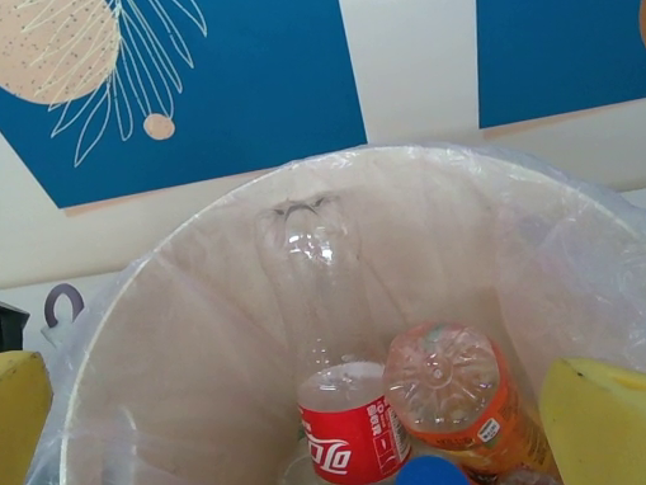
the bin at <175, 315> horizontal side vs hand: left
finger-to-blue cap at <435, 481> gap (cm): 14.9
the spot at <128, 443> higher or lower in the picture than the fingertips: lower
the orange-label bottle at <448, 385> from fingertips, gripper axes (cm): 8.2 right, 13.1 down, 12.1 forward
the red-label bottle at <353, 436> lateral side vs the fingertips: right
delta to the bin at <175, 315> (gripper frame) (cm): 6.6 left, 11.4 down, 15.5 forward
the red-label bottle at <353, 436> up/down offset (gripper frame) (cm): 17.1 down
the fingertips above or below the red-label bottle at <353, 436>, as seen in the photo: above
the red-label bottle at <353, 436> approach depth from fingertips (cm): 12.1
